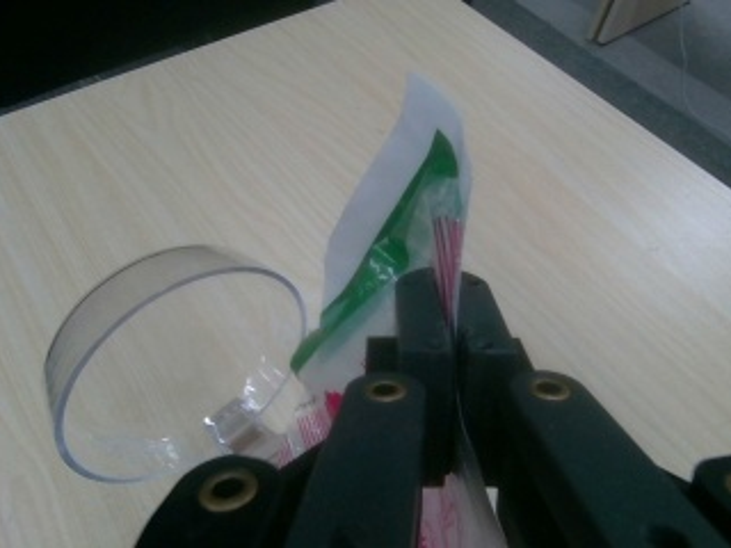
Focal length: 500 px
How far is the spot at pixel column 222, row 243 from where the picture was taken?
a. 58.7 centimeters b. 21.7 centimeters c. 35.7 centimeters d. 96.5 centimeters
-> c. 35.7 centimeters
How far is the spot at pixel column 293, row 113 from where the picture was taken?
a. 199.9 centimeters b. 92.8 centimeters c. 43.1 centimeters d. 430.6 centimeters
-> c. 43.1 centimeters
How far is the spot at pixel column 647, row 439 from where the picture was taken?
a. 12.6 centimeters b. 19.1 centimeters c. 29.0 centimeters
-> c. 29.0 centimeters
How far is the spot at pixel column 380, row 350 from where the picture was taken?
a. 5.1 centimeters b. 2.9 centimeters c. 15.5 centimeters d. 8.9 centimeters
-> d. 8.9 centimeters
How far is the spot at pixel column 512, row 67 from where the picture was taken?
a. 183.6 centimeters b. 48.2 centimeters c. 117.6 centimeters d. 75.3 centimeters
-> b. 48.2 centimeters
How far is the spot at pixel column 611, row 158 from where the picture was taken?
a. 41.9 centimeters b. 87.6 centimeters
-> a. 41.9 centimeters
